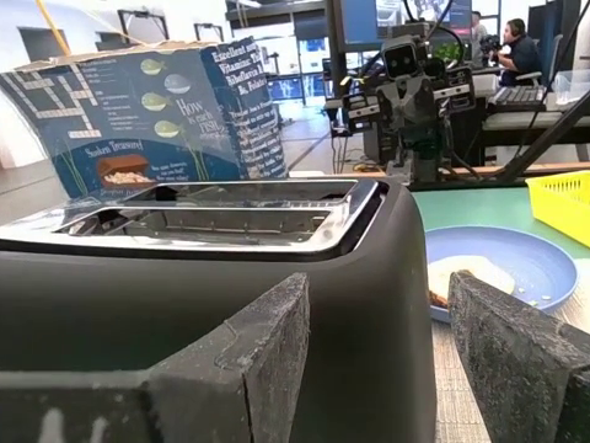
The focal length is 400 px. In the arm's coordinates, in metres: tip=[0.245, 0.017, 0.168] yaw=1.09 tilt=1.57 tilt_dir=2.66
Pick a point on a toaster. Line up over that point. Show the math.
Toaster: at (107, 278)
Spot straight below the gripper: (388, 316)
Gap right in the image ≈ -0.110 m
Gap up in the image ≈ 0.047 m
Image right, in the arm's axes = (cos(yaw), sin(yaw)) = (cos(1.09), sin(1.09)) = (0.462, 0.887)
Image up, in the arm's axes = (-sin(yaw), cos(yaw)) = (-0.887, 0.462)
Move = gap right * image right + gap up * image up = -0.110 * (0.462, 0.887) + 0.047 * (-0.887, 0.462) = (-0.093, -0.076) m
New position = tip + move = (0.245, 0.017) + (-0.093, -0.076) = (0.152, -0.059) m
Length of the move = sqrt((-0.093)^2 + (-0.076)^2) = 0.120 m
Lined up already (within 0.02 m)? 0.120 >= 0.02, so no
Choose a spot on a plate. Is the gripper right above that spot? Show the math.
Plate: at (536, 262)
Spot straight below the gripper: (388, 316)
Gap right in the image ≈ 0.182 m
Gap up in the image ≈ 0.305 m
Image right, in the arm's axes = (cos(yaw), sin(yaw)) = (cos(1.09), sin(1.09)) = (0.462, 0.887)
Image up, in the arm's axes = (-sin(yaw), cos(yaw)) = (-0.887, 0.462)
Move = gap right * image right + gap up * image up = 0.182 * (0.462, 0.887) + 0.305 * (-0.887, 0.462) = (-0.186, 0.302) m
New position = tip + move = (0.245, 0.017) + (-0.186, 0.302) = (0.059, 0.319) m
Length of the move = sqrt((-0.186)^2 + 0.302^2) = 0.355 m
Lined up (within 0.02 m)? 0.355 >= 0.02, so no
